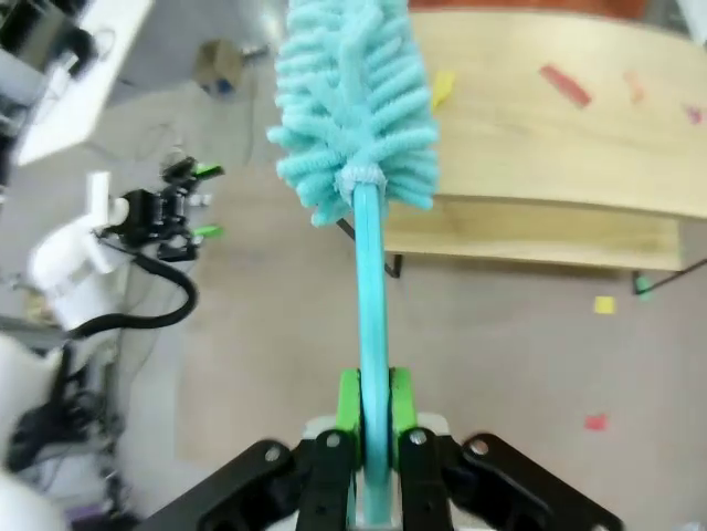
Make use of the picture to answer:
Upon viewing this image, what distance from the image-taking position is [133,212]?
54.4 cm

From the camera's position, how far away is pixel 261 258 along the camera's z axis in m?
0.748

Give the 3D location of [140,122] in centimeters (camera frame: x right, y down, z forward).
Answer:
(-114.6, -87.9, 199.4)

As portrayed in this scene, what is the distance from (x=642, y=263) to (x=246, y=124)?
179.4 centimetres

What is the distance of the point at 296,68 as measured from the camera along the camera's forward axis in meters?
0.145

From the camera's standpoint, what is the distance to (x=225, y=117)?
185.1cm

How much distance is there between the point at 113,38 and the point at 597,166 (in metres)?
1.662

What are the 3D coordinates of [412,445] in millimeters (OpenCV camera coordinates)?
(19, 45, 100)

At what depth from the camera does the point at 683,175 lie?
210 millimetres

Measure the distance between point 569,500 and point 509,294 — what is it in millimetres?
532

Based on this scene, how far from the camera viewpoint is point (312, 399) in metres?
0.657

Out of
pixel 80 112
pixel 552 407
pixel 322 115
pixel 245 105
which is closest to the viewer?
pixel 322 115

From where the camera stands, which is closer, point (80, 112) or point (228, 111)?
point (80, 112)

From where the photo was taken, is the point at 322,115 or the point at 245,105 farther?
the point at 245,105

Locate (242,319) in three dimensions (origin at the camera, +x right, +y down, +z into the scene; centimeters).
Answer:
(-18.7, 8.0, 74.1)

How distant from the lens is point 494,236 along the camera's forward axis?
43.5 cm

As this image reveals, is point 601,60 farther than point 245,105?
No

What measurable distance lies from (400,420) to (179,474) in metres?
1.804

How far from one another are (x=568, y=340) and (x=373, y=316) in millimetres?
504

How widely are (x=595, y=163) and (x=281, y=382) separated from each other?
0.594 metres

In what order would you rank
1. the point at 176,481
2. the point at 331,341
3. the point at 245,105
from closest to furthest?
the point at 331,341 → the point at 176,481 → the point at 245,105

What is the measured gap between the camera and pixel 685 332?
0.436m

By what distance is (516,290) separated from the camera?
1.844 ft
